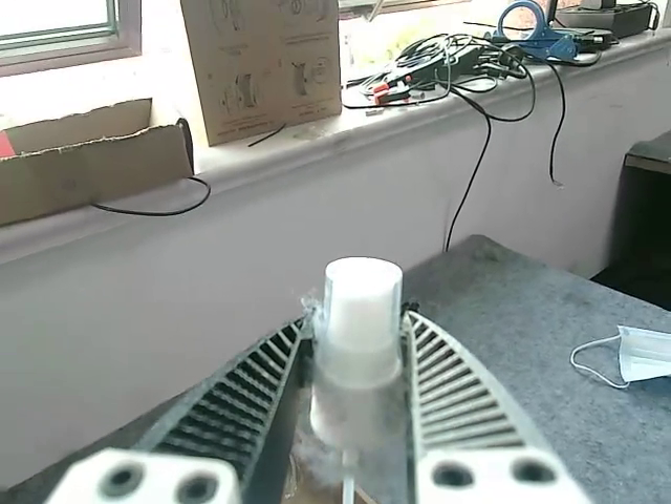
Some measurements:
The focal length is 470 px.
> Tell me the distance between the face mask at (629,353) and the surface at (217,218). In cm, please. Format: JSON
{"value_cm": 50.5}
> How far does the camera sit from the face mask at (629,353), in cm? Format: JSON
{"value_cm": 56.1}
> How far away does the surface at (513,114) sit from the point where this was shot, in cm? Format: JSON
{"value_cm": 78.5}
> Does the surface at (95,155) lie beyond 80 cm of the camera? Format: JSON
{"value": false}
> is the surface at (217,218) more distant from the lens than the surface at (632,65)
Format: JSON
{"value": false}
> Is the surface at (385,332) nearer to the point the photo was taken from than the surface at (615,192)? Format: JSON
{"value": true}
